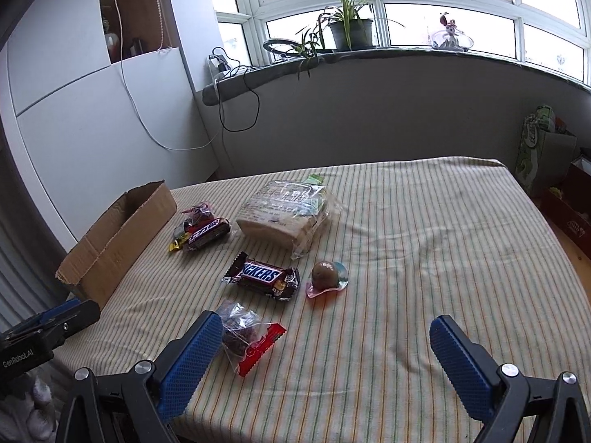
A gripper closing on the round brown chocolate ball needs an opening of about 2.5 centimeters.
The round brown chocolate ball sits 23.1 centimeters from the camera.
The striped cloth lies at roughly 15.8 centimeters from the camera.
